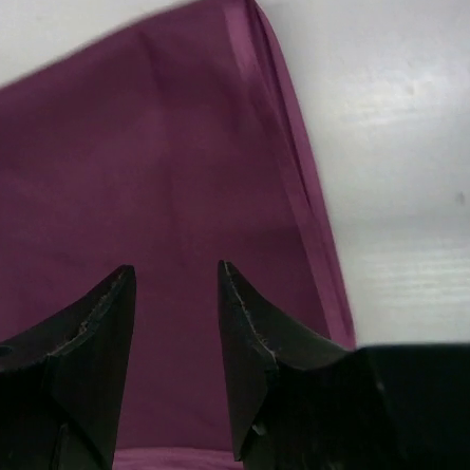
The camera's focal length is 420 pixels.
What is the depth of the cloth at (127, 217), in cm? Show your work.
True span ≈ 23.9 cm
Endpoints: (67, 58), (215, 449)
Span in the image = √((215 − 67)² + (449 − 58)²) = 418 px
Depth = focal length × true span ÷ span in the image = 420 × 23.9 ÷ 418 = 24.0 cm
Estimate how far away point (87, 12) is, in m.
0.22
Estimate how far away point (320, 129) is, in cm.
20.0
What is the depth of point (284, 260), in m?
0.22
